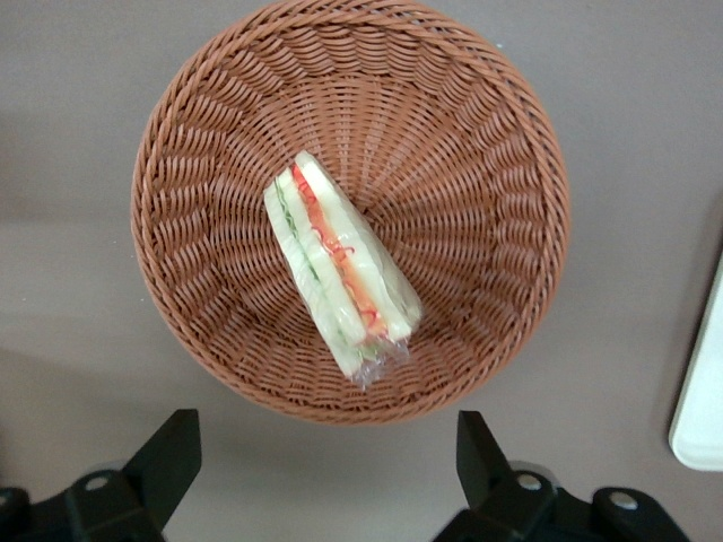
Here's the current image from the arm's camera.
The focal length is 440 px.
Query: What's the distance to the point at <639, 299> from the camera position?
A. 35.9 cm B. 56.0 cm
Result: A
Query: What is the true 3D distance from the point at <89, 461> to the point at <696, 370>?
A. 30.9 cm B. 56.7 cm
Result: B
Query: Range to the point at <486, 466>?
A. 11.3 cm B. 2.8 cm C. 5.6 cm
Result: A
